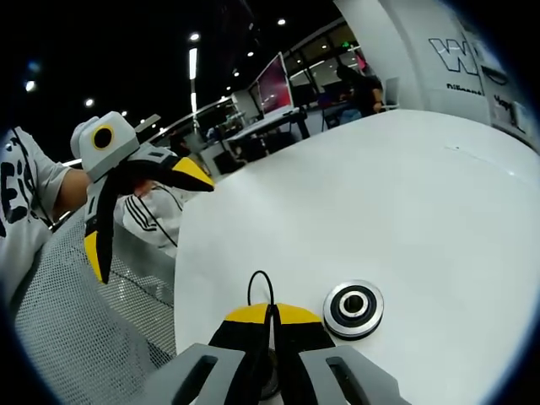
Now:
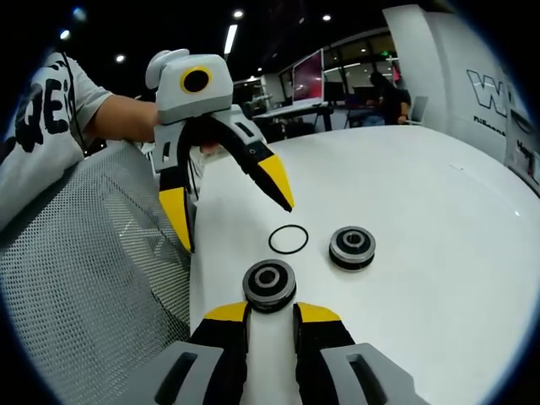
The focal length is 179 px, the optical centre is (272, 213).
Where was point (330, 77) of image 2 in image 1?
[297, 81]
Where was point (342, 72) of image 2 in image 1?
[309, 74]
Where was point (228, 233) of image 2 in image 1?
[208, 294]
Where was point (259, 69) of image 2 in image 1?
[228, 88]
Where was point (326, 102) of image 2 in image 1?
[296, 108]
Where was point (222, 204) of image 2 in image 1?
[200, 255]
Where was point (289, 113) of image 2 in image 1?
[263, 127]
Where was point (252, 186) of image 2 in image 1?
[229, 226]
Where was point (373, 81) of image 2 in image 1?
[340, 75]
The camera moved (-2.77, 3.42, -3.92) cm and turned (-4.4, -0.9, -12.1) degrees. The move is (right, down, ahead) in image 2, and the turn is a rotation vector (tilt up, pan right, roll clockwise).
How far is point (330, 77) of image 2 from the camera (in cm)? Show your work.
In image 1: (297, 81)
Lens distortion: too large to triangulate
Estimated depth ≈ 290.5 cm
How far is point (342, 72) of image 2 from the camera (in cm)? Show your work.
In image 1: (309, 74)
Lens distortion: too large to triangulate
Estimated depth ≈ 268.2 cm
